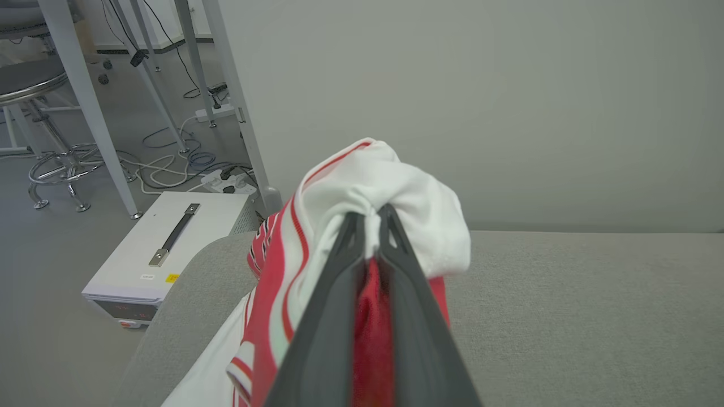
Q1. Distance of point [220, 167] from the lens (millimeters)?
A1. 1140 mm

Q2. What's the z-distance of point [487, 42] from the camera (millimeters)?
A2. 426 mm

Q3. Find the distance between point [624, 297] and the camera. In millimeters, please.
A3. 351 mm

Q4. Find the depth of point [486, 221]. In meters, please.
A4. 0.693 m

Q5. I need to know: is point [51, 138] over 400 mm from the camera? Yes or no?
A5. Yes

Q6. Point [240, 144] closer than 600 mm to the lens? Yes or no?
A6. No

